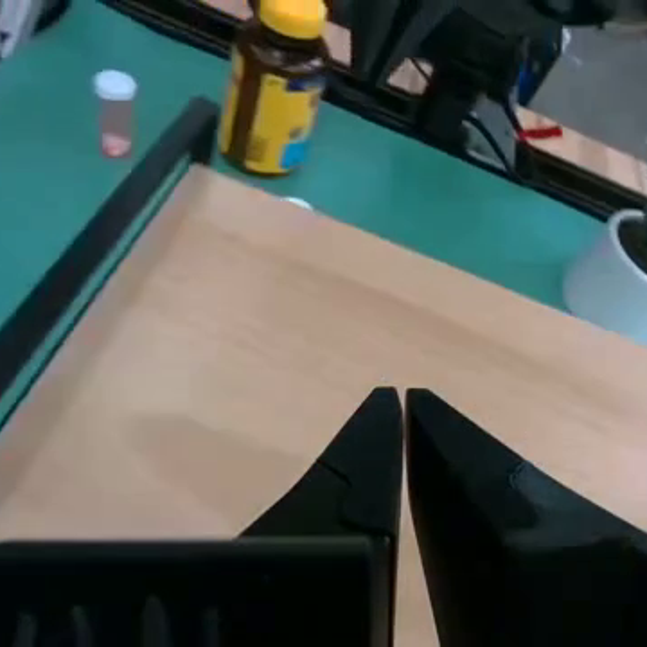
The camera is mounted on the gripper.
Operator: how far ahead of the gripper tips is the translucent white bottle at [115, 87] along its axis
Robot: About 336 mm along the axis.
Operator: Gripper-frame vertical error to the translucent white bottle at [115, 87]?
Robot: It's 64 mm up.
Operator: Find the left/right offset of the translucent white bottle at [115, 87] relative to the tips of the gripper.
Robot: 178 mm to the left, roughly.
